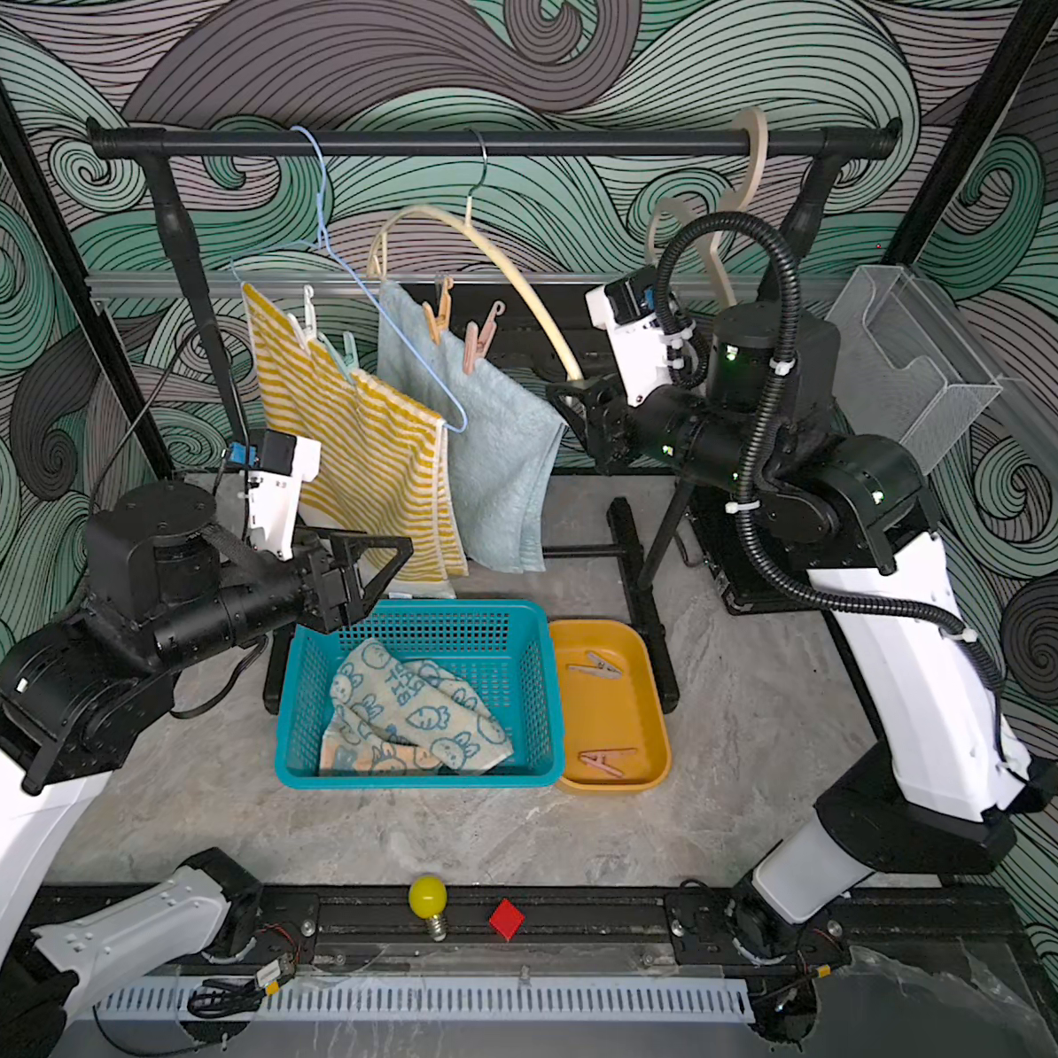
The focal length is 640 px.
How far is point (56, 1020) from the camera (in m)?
0.43
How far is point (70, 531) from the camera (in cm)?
97.5
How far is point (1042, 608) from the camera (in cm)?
73.4
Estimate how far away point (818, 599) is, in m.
0.39
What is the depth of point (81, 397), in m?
1.01
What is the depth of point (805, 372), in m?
0.37
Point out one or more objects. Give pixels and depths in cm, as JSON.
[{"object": "bunny pattern towel", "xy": [392, 715], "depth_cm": 88.0}, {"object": "teal perforated plastic basket", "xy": [502, 650], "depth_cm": 97.0}, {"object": "white slotted cable duct", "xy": [688, 999], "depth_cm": 71.2}, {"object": "green clothespin", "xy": [350, 358], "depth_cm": 67.0}, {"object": "black base rail", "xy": [323, 931], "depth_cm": 75.3}, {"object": "yellow plastic tray", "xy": [616, 728], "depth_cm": 90.3}]
